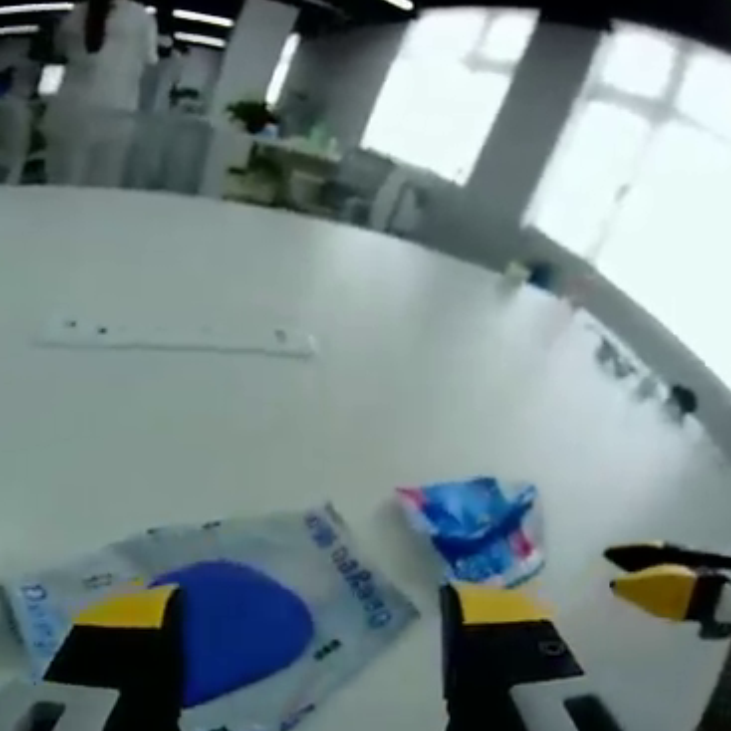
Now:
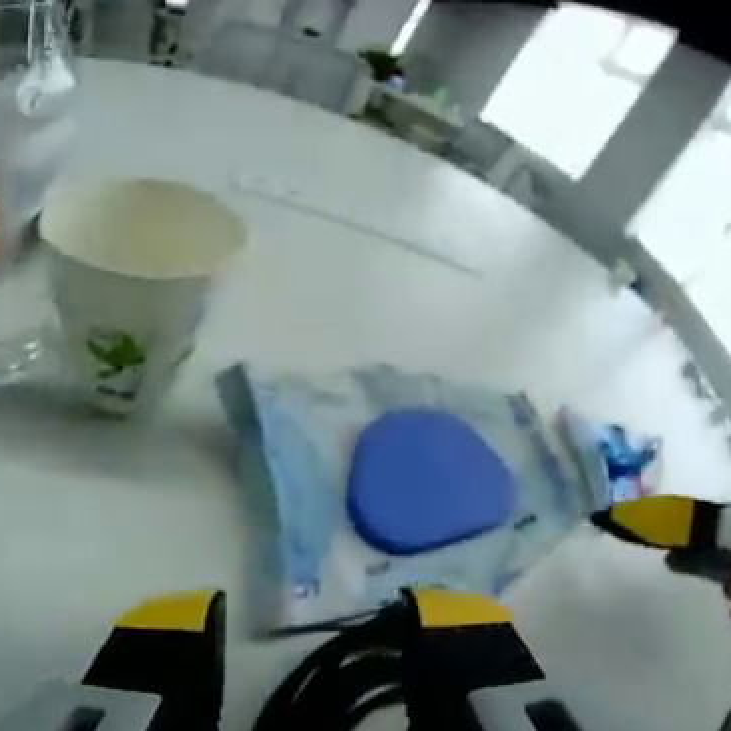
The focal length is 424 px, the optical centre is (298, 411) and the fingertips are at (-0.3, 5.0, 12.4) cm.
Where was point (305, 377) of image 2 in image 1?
[69, 568]
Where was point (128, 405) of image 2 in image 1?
out of view
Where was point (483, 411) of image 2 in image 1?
[272, 543]
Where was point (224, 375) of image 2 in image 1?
out of view
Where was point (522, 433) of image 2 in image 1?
[324, 551]
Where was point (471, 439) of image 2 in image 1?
[255, 580]
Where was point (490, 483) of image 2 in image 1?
[281, 619]
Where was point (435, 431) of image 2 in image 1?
[212, 583]
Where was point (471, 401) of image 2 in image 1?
[257, 536]
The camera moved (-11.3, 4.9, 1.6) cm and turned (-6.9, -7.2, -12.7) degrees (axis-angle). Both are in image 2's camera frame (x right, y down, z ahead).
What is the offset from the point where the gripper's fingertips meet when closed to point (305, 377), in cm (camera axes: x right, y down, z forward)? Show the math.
Match in image 1: (69, 568)
Lens distortion: too large to triangulate
Depth by eye ≈ 20.3 cm
Right of the camera = (x − centre x) × depth / focal length = (305 − 298) × 20.3 / 424 = 0.3 cm
Down from the camera = (y − centre y) × depth / focal length = (377 − 411) × 20.3 / 424 = -1.6 cm
Offset = (right, down, depth) − fingertips = (0.3, -1.6, 20.3) − (-0.3, 5.0, 12.4) = (0.6, -6.6, 7.9) cm
Is that point where the fingertips would close? no
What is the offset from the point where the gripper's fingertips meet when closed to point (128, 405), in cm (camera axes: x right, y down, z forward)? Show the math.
Match in image 1: out of view, so can't triangulate
Depth by eye ≈ 16.4 cm
Right of the camera ≈ -7.0 cm
Down from the camera ≈ -0.2 cm
Offset = (right, down, depth) − fingertips = (-7.0, -0.2, 16.4) − (-0.3, 5.0, 12.4) = (-6.7, -5.2, 4.0) cm
Is that point where the fingertips would close? no
